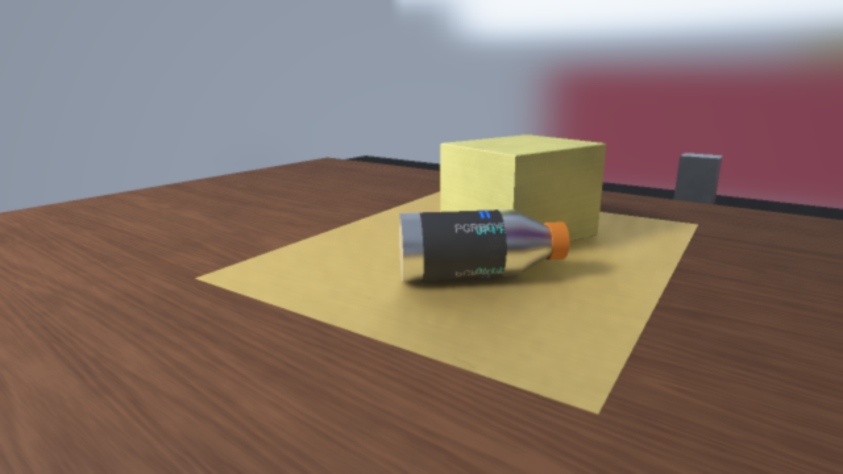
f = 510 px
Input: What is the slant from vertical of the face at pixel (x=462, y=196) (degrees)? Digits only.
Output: 0
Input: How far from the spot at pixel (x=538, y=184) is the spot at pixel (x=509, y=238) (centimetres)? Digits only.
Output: 8.9
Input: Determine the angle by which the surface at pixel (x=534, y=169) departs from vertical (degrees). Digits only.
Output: 0
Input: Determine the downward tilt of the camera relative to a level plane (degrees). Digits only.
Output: 18
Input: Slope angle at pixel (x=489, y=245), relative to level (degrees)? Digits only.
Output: 74
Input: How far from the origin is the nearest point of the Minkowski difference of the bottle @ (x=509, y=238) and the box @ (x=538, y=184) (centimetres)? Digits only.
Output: 1.0
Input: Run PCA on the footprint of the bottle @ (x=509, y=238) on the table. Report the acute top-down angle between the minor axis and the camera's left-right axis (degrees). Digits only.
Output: 85
